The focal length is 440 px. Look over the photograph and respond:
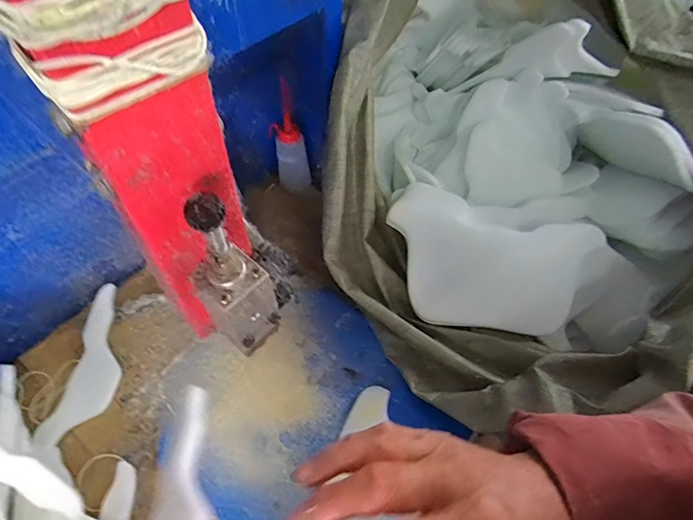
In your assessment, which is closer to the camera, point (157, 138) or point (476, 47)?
point (157, 138)

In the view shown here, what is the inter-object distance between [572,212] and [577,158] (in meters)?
0.13

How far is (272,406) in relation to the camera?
51.4cm

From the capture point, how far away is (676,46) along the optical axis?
57.4 cm

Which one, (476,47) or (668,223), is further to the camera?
(476,47)

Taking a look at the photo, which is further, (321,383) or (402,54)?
(402,54)

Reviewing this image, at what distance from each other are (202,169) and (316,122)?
458 mm

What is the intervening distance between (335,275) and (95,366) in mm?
325

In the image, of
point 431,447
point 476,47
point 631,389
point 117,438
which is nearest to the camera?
point 431,447

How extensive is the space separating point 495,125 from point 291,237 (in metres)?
0.34

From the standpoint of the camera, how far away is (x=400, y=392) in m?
0.52

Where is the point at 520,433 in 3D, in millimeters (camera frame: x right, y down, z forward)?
(120, 121, 310)

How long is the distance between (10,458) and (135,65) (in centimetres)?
43.2

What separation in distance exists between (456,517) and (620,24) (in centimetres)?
64.0

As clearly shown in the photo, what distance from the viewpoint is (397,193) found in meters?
0.61

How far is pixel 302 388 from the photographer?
1.736ft

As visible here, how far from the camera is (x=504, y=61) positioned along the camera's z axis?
1.947ft

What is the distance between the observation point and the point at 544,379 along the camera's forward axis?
18.44 inches

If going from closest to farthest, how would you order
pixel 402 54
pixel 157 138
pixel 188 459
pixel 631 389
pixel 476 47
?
pixel 157 138
pixel 188 459
pixel 631 389
pixel 476 47
pixel 402 54

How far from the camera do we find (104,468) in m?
0.48

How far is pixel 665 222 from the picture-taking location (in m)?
0.59

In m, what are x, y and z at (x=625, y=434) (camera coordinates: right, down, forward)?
(0.182, 0.114, 0.297)

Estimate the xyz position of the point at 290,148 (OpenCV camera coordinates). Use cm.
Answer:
(-8.6, -16.7, 64.9)
